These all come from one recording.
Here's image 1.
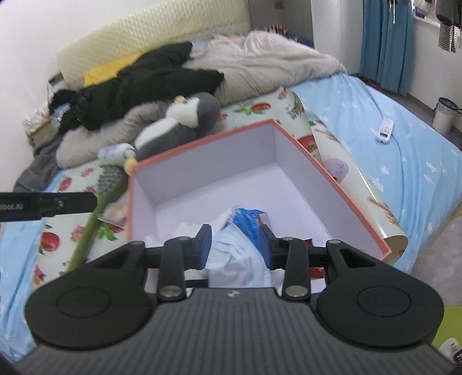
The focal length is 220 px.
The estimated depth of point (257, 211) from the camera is 347 mm.
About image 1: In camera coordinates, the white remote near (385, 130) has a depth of 504 mm.
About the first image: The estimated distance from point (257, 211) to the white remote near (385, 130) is 482 mm.
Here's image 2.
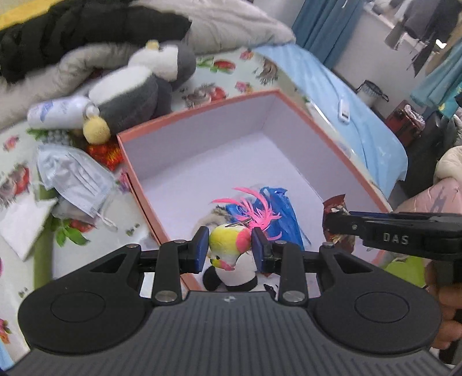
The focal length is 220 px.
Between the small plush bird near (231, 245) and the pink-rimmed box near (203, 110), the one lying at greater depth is the pink-rimmed box.
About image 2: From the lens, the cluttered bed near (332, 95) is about 672 mm away.
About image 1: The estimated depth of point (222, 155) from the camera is 452 mm.
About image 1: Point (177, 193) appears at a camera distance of 474 mm.
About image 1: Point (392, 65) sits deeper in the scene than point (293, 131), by 914 mm.
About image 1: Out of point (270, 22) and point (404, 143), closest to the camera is point (404, 143).
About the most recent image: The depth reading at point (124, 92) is 329 mm.
